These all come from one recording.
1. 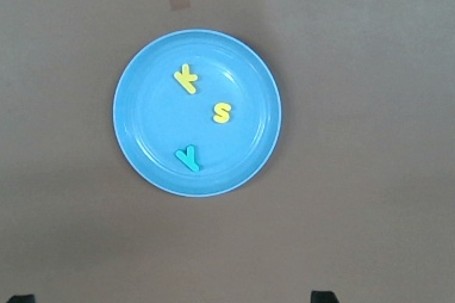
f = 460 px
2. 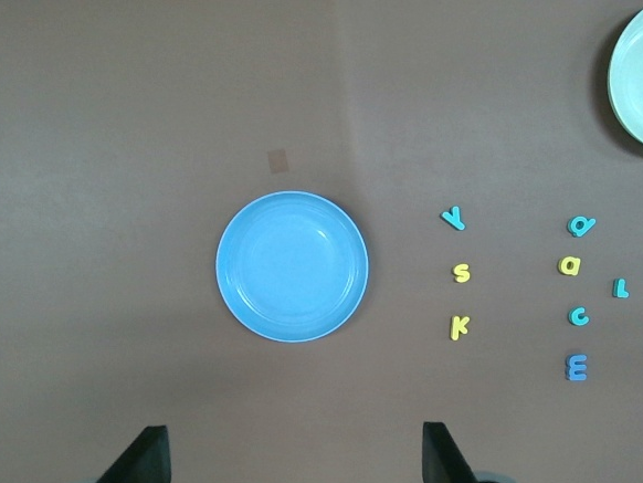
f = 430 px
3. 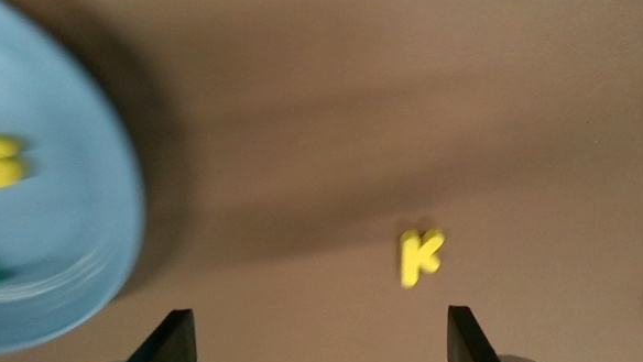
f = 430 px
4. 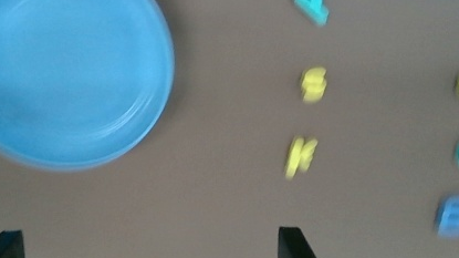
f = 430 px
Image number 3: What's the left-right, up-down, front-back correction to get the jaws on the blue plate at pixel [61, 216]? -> Go 13.4 centimetres left, 2.7 centimetres up and 5.0 centimetres forward.
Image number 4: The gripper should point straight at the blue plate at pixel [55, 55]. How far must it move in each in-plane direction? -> It needs 10.0 centimetres left and 6.0 centimetres up.
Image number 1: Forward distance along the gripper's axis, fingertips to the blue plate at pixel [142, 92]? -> About 39.7 centimetres, forward only.
